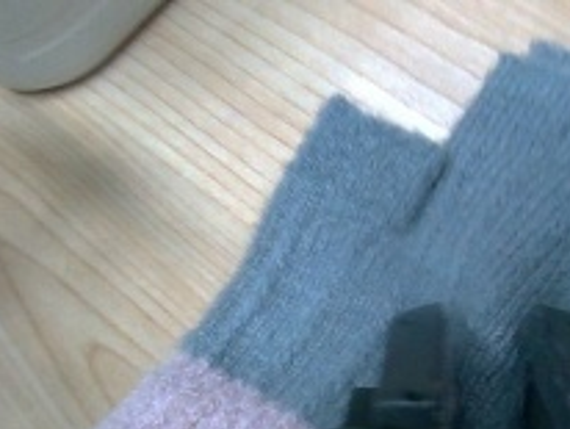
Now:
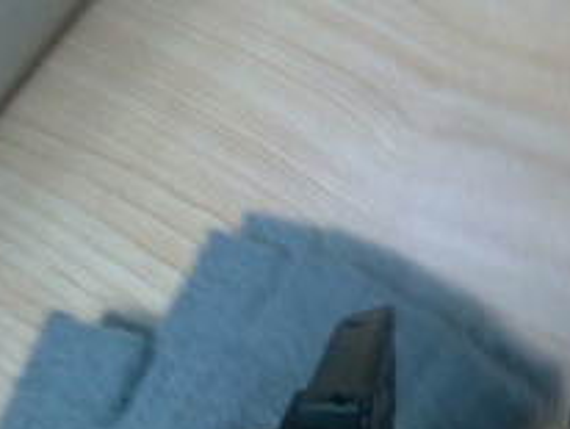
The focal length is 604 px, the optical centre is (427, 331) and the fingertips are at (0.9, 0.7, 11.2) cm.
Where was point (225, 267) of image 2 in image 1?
[523, 85]
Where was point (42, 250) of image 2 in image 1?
[291, 65]
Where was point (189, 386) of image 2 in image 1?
[492, 193]
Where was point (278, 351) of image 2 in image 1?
out of view
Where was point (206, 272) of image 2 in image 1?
[498, 91]
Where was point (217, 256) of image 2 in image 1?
[511, 74]
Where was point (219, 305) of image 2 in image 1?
[518, 122]
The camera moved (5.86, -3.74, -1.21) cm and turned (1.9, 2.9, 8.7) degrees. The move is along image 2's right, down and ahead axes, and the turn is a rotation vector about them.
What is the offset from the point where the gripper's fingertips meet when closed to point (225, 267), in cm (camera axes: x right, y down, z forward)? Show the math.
Match in image 1: (523, 85)
Lens distortion: small
Without the rotation = (523, 85) rotated by (-1.9, -2.9, -8.7) degrees = (455, 100)
Shift in x = 455 - 225 = 230 px
Pixels from centre = 455 - 427 = 28 px
Depth = (focal length × move right - pixels from centre × move ahead) / shift = (604 × 5.86 - 28 × (-1.21)) / 230 = (3539.44 - (-33.88)) / 230 = 3573.32 / 230 = 15.5 cm
Right of the camera = (x - centre x) × depth / focal length = (225 - 427) × 15.5 / 604 = -5.2 cm
Down from the camera = (y - centre y) × depth / focal length = (267 - 331) × 15.5 / 604 = -1.6 cm
Offset = (right, down, depth) - fingertips = (-5.2, -1.6, 15.5) - (0.9, 0.7, 11.2) = (-6.1, -2.3, 4.3) cm
Between the fingers? no
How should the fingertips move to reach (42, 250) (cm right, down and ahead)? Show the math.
Match in image 1: (291, 65)
Lens distortion: small
Without the rotation = (291, 65) rotated by (-1.9, -2.9, -8.7) degrees = (223, 111)
Shift in x = 223 - 42 = 181 px
Pixels from centre = 223 - 427 = -204 px
Depth = (focal length × move right - pixels from centre × move ahead) / shift = (604 × 5.86 - (-204) × (-1.21)) / 181 = (3539.44 - 246.84) / 181 = 3292.6 / 181 = 18.2 cm
Right of the camera = (x - centre x) × depth / focal length = (42 - 427) × 18.2 / 604 = -11.6 cm
Down from the camera = (y - centre y) × depth / focal length = (250 - 331) × 18.2 / 604 = -2.4 cm
Offset = (right, down, depth) - fingertips = (-11.6, -2.4, 18.2) - (0.9, 0.7, 11.2) = (-12.5, -3.1, 7.0) cm
Between the fingers? no
